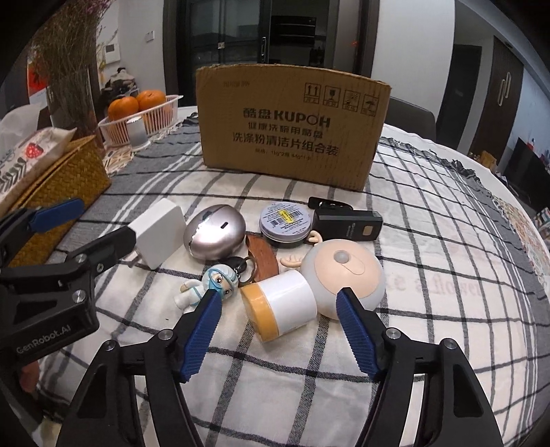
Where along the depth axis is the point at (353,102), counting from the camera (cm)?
18.2
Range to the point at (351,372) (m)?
0.121
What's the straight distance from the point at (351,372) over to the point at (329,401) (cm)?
2.6
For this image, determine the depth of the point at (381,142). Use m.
0.437
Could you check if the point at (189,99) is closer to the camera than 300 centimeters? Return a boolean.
True
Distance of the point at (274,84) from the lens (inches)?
7.3
